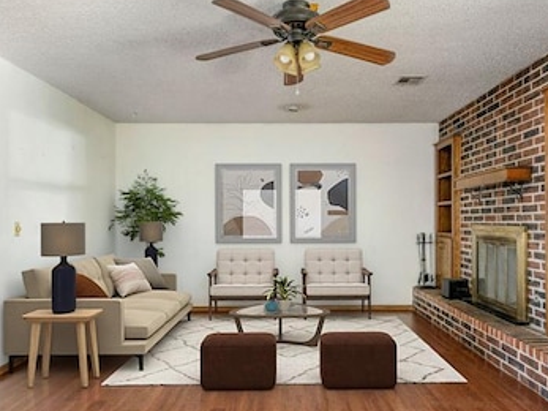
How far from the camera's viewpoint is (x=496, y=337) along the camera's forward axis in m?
4.71

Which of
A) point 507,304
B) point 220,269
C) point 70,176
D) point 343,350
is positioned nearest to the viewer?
point 343,350

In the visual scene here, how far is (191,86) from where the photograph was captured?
581 cm

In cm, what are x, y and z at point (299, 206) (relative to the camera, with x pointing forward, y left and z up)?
(797, -36, -2)

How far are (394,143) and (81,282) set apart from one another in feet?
15.8

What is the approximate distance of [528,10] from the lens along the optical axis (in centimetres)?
375

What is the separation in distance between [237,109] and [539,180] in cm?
365

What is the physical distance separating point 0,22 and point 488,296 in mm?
5111

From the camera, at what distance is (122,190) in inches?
316

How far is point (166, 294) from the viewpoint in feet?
20.5

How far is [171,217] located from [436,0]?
16.4ft

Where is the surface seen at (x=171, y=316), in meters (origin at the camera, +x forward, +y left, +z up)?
(5.64, 1.03, -1.13)

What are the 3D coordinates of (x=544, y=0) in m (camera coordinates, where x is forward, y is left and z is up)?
(3.59, -1.73, 1.30)

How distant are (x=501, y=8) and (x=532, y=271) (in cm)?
234

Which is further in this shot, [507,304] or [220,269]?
[220,269]

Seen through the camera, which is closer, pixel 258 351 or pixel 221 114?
pixel 258 351

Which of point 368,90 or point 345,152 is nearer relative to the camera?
point 368,90

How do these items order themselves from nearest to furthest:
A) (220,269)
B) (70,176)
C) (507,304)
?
1. (507,304)
2. (70,176)
3. (220,269)

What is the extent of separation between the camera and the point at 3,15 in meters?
3.90

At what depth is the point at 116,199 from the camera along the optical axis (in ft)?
26.2

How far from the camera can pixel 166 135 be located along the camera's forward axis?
8040mm

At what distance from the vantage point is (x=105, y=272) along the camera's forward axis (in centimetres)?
608

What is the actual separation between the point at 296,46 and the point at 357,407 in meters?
2.41
